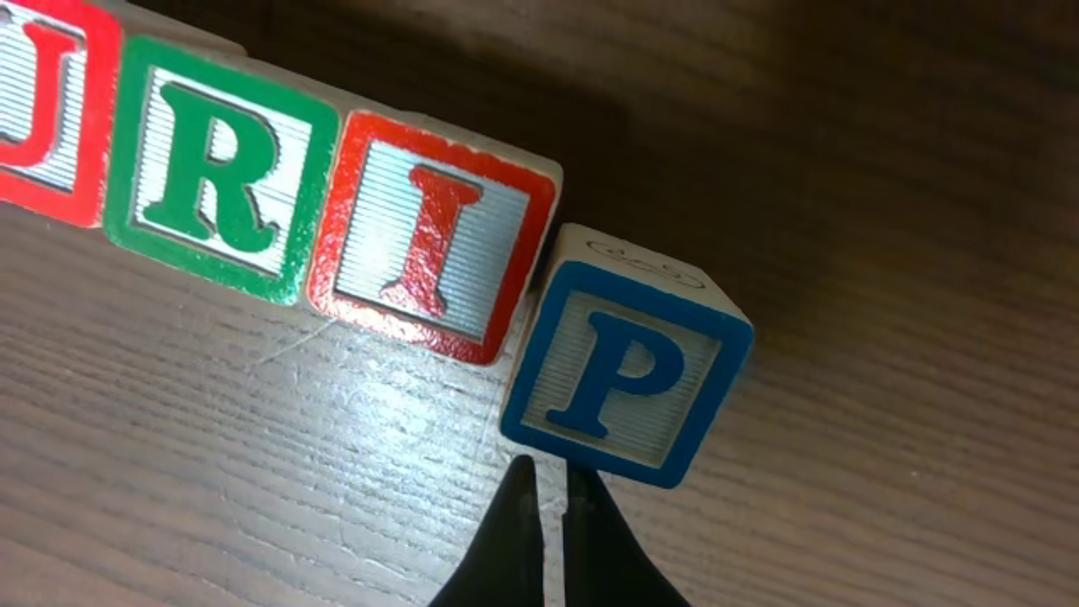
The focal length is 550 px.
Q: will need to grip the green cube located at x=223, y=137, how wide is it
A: 30 millimetres.
